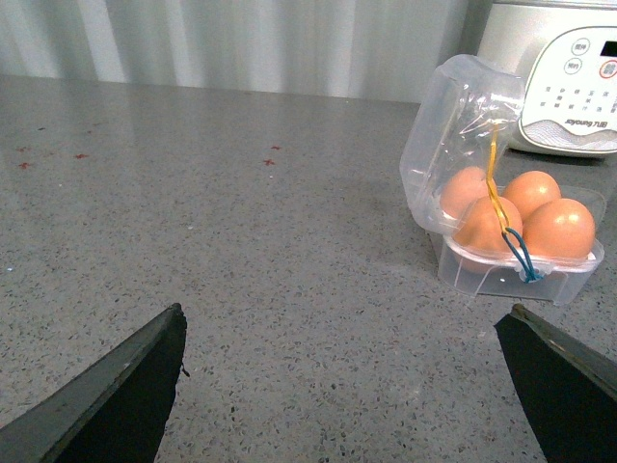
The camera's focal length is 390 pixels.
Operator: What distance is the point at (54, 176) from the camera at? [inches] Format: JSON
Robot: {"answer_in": 15.0}
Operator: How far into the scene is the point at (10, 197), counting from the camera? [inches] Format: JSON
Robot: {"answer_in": 13.4}
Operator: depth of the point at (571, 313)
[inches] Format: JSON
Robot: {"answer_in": 9.9}
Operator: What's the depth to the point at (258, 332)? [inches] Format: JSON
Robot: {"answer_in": 8.8}
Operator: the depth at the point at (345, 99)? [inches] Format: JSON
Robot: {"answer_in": 28.3}
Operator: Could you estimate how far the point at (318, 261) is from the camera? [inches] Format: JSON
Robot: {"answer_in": 11.2}
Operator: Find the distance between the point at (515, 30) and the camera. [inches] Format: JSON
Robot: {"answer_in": 17.6}
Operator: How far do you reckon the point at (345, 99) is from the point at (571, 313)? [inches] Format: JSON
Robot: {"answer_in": 22.4}
